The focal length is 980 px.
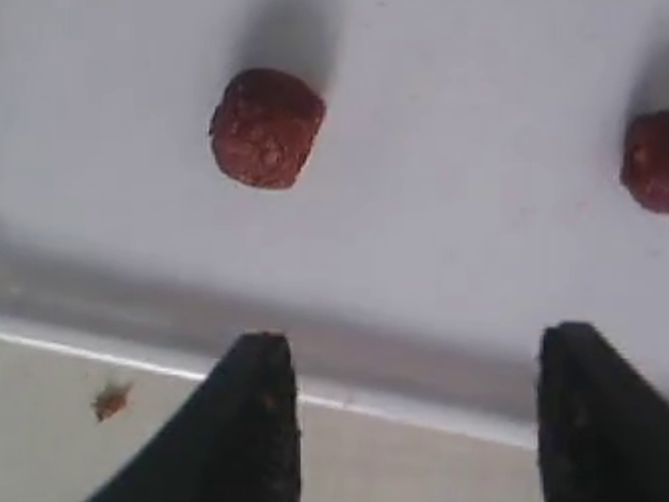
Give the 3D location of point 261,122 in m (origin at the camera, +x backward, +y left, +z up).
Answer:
(-0.229, 0.017, 0.030)

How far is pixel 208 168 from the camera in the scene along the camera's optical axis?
25.1 cm

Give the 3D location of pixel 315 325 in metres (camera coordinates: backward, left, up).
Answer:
(-0.260, 0.005, -0.019)

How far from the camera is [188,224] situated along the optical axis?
25.3 cm

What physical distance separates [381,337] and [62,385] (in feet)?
0.263

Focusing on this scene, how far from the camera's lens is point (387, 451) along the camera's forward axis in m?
0.267

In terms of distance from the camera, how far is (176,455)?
92 millimetres

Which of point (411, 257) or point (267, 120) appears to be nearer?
point (267, 120)

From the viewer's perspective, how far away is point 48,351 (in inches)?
10.05

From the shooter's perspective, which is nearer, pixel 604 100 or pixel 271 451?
pixel 271 451

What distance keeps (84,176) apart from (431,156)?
8.8 cm

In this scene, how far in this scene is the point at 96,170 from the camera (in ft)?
0.819

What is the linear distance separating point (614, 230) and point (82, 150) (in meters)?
0.140

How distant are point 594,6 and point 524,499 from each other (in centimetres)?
13.3

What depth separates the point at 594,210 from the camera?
0.261 metres

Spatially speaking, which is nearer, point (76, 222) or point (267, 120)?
point (267, 120)

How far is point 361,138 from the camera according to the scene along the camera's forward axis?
0.831 ft
